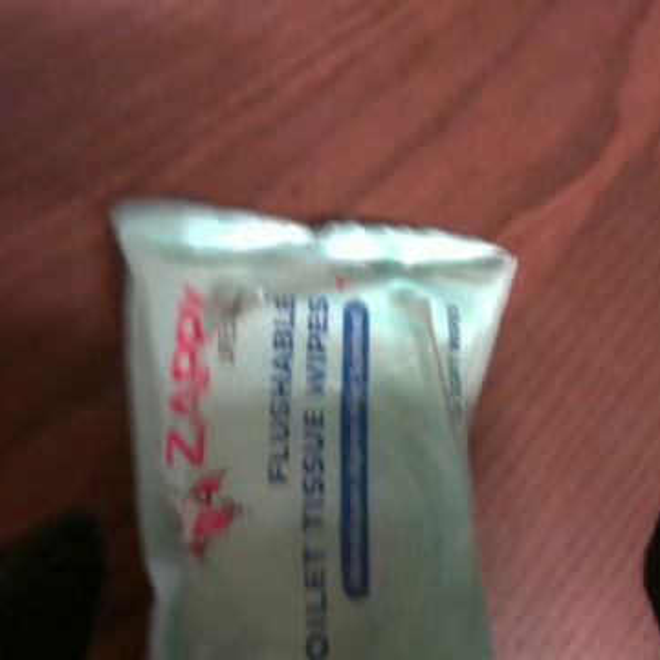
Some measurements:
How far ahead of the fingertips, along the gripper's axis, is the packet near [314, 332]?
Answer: 1.7 centimeters
